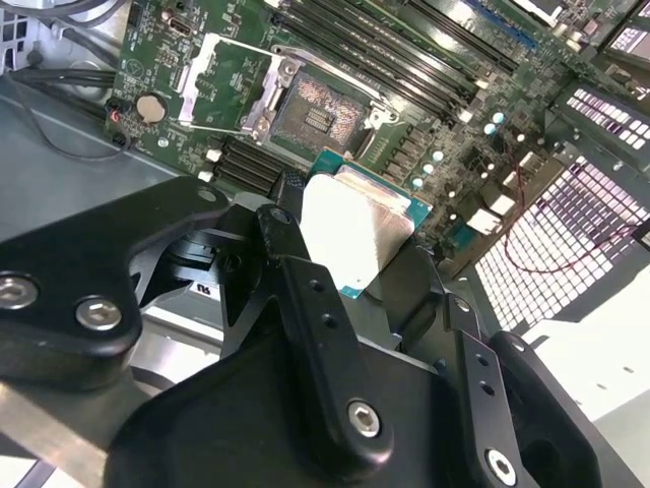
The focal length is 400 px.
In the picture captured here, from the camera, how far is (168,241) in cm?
8.7

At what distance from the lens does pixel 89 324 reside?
0.057 m

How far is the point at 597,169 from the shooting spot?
0.254 meters

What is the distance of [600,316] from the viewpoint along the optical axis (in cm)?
20.4

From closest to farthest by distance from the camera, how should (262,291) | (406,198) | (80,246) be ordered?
1. (80,246)
2. (262,291)
3. (406,198)

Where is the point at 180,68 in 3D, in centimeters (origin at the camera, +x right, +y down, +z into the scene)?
(-10.0, -12.2, 28.2)

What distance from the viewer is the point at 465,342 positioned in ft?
0.317

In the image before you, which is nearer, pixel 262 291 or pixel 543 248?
pixel 262 291

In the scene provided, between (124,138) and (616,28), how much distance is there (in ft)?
1.158

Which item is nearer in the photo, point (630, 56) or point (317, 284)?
point (317, 284)

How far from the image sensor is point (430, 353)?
10.5cm

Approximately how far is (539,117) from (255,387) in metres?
0.308

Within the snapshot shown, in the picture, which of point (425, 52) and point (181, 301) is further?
point (425, 52)

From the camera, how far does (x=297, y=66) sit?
0.898 feet

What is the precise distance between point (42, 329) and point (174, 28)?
0.842ft

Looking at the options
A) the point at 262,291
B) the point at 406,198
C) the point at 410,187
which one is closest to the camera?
the point at 262,291

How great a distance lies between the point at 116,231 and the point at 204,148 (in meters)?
0.255

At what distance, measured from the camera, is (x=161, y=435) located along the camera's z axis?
0.174ft

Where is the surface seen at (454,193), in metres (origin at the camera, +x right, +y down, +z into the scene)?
(0.106, -0.039, 0.324)

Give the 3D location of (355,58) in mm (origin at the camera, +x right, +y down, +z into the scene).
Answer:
(22, -125, 273)

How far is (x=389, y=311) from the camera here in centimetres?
13.9

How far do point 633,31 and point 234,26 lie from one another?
258mm

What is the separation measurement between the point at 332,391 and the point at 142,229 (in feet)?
0.161
